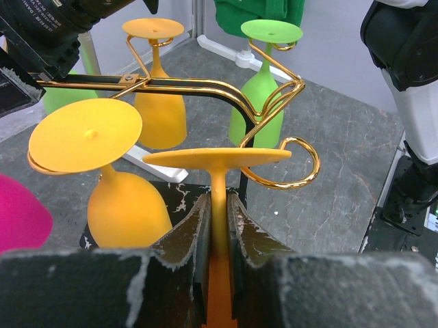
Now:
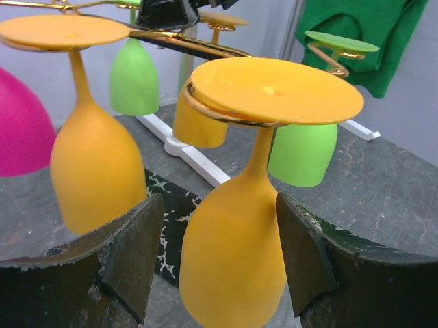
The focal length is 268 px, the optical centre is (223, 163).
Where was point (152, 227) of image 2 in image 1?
on the gripper
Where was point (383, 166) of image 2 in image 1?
[306, 110]
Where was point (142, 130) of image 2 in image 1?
hidden
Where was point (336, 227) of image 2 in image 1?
on the gripper
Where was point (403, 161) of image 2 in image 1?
[323, 100]
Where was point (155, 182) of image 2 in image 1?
hidden
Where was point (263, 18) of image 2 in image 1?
out of view
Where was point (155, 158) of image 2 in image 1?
hidden
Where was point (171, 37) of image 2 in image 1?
moved
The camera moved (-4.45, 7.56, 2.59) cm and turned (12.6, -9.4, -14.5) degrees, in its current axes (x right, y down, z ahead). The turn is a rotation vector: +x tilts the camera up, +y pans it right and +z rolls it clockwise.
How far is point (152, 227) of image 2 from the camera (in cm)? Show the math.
Match in image 1: it moves with the camera, so can't triangulate
Depth ≈ 12.4 cm
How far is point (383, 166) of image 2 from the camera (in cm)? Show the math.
Match in image 1: (306, 110)
Lens distortion: small
Without the rotation = (306, 110) rotated by (-12.6, 9.4, 14.5) degrees = (360, 197)
Shift in y = 197 - 166 = 31 px
Pixels from centre = 197 - 163 = 34 px
Depth = (focal length × move down - pixels from centre × move ahead) / shift = (268 × 7.56 - 34 × 2.59) / 31 = (2026.08 - 88.06) / 31 = 1938.02 / 31 = 62.5 cm
